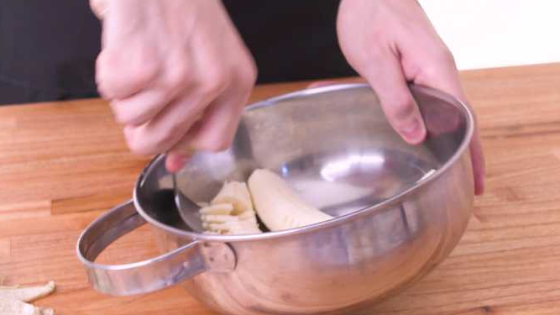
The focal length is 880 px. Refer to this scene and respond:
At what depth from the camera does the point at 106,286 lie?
2.02 feet

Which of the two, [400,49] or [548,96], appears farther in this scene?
[548,96]

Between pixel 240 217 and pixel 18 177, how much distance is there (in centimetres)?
33

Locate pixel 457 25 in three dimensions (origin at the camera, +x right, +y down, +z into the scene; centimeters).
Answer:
(65, -48, 321)

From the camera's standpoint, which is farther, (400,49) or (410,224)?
(400,49)

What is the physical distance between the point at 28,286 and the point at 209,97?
30 centimetres

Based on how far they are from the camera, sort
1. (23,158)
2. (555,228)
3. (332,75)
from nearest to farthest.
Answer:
(555,228) < (23,158) < (332,75)

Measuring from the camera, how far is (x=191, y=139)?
670mm

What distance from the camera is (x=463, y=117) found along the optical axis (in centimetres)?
77

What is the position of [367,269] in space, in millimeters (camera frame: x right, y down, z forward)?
(63, 80, 628)

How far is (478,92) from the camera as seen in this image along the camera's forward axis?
1.14m

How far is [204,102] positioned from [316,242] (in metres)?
0.13

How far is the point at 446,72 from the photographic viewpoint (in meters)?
0.82

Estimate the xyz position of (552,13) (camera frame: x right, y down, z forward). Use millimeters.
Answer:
(1008, -532, 3255)

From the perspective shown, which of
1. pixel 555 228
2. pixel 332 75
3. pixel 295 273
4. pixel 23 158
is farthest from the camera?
pixel 332 75

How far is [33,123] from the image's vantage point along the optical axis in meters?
1.11

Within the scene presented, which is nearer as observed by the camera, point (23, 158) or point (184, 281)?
point (184, 281)

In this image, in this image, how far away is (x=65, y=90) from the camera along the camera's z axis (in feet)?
3.87

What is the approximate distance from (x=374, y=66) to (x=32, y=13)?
0.51 m

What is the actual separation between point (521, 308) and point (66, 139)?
0.59 meters

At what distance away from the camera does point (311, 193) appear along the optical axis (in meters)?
0.86

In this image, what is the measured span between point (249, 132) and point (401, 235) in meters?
0.28

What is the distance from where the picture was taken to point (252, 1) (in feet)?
3.74
